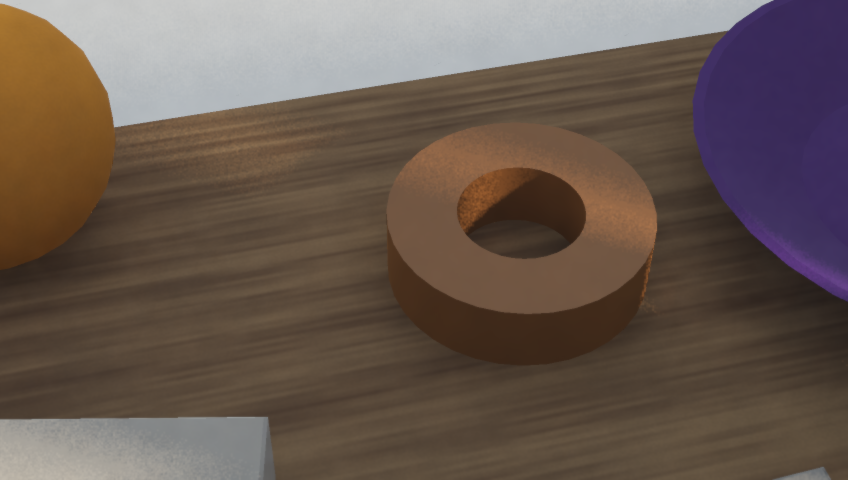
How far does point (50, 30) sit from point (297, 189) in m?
0.078

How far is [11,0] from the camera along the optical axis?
1641 millimetres

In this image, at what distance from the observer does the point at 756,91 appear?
379 mm

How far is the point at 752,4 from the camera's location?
164.3cm

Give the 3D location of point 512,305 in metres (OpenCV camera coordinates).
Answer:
(0.021, 0.015, 0.317)

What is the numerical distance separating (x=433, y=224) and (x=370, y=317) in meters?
0.028

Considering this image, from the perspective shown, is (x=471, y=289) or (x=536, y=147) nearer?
(x=471, y=289)

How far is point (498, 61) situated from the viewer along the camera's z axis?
61.62 inches

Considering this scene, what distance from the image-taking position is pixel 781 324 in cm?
33.9

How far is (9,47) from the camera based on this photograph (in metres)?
0.317

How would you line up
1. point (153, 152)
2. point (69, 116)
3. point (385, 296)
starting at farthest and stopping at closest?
point (153, 152) > point (385, 296) > point (69, 116)

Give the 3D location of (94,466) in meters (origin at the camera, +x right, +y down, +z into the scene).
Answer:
(-0.067, 0.046, 0.280)

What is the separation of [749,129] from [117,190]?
0.172 metres

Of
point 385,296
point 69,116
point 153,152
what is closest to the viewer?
point 69,116

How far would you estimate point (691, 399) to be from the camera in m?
0.323

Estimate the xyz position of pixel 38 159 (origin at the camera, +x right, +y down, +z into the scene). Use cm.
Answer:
(-8.8, -1.8, 31.4)

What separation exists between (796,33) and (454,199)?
4.80 inches

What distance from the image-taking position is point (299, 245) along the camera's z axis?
35.7 centimetres

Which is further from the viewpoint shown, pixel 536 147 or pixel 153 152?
pixel 153 152

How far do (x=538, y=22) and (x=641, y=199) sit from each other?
4.266ft

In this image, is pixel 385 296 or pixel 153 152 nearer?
pixel 385 296

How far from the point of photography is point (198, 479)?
278mm

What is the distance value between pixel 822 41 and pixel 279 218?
16.5cm
